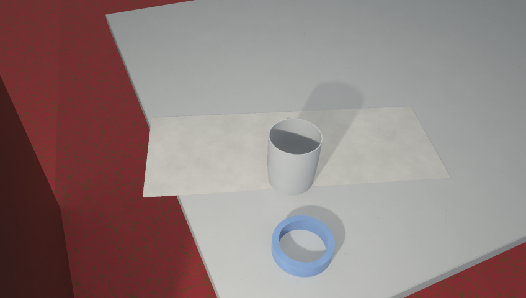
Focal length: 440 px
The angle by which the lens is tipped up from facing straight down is 46°.
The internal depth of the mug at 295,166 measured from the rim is 100 millimeters.
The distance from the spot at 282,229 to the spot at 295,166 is 102 millimeters.
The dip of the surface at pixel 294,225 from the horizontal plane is 90°.
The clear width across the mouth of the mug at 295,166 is 86 millimeters.
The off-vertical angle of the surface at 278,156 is 0°.
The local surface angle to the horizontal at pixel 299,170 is 89°.
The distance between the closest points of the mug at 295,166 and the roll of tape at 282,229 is 59 millimeters.
